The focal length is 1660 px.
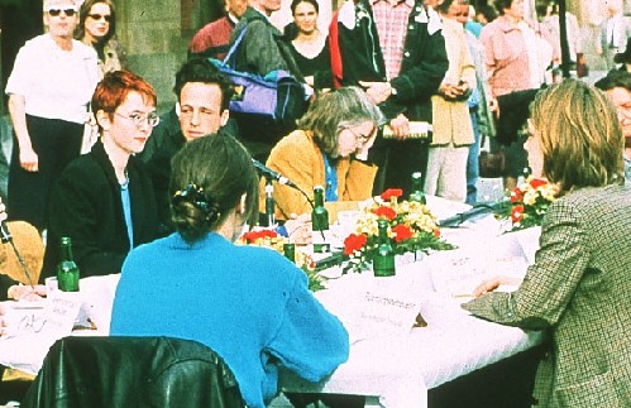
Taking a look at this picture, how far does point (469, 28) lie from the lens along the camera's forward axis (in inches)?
561

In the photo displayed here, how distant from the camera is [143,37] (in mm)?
21875

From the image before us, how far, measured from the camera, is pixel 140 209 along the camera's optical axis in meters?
5.90

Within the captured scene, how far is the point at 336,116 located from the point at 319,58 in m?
3.63

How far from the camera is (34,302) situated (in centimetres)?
484

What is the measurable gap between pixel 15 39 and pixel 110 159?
1454 centimetres

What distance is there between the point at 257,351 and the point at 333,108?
283cm

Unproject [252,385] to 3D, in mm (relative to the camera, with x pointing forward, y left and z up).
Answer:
(3938, 151, -434)

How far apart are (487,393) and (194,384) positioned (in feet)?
5.99

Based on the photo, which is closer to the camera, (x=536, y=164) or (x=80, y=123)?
(x=536, y=164)

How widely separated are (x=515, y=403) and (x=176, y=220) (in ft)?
5.20

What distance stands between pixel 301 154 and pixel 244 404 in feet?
10.4

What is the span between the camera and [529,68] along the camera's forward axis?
14.1 metres

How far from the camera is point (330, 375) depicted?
13.6 ft

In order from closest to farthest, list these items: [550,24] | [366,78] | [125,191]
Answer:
[125,191], [366,78], [550,24]

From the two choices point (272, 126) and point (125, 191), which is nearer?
point (125, 191)

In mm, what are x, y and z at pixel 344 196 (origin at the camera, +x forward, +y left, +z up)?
(6956, -121, 32)

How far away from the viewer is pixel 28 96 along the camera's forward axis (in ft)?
31.3

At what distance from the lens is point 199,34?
9.93 meters

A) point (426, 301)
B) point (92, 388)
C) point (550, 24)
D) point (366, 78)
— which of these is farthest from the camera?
point (550, 24)

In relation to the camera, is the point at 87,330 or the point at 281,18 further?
the point at 281,18

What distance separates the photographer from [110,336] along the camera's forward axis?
11.1 feet

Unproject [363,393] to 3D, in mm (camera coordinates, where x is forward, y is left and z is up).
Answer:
(4174, -121, -477)
